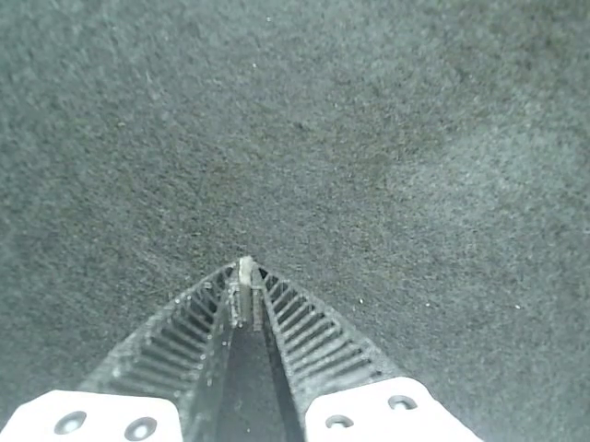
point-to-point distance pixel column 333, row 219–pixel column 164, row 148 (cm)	5.4
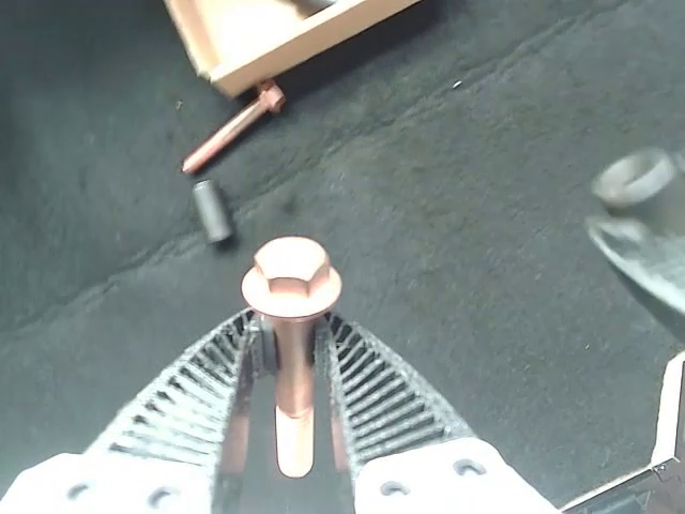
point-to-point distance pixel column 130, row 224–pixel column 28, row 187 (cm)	7.6
